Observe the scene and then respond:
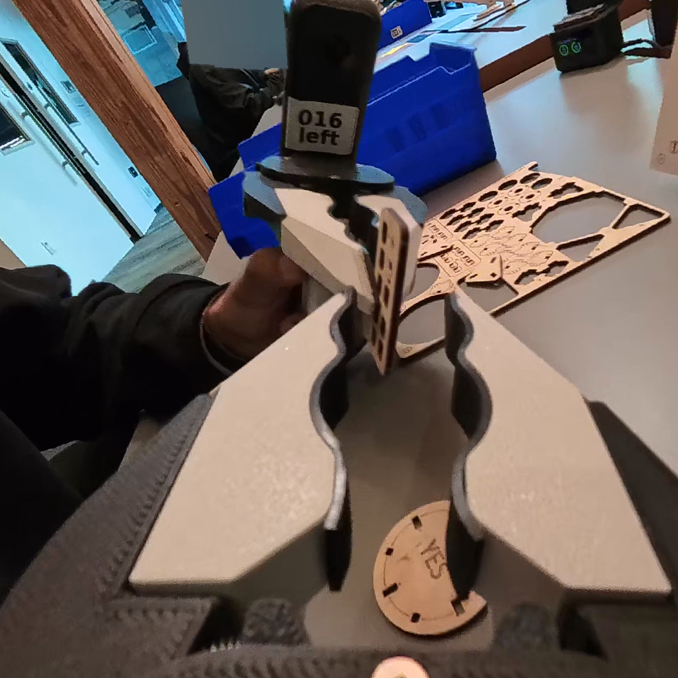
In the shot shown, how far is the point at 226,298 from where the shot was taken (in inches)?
12.73

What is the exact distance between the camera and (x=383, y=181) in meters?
0.269

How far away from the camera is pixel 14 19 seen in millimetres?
5189

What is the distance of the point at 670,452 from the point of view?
17.6 centimetres

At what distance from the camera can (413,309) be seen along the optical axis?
0.351 m

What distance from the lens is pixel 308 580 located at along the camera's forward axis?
72 mm

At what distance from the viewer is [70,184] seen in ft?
16.162

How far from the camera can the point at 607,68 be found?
0.557 metres

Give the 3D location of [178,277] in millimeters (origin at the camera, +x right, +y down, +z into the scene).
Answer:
(-118, -48, 405)

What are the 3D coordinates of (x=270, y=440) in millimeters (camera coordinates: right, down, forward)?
(-11, 17, 86)

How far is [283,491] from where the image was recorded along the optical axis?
0.252 feet

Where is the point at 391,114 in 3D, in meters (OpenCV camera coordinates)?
(0.052, -0.207, 0.463)
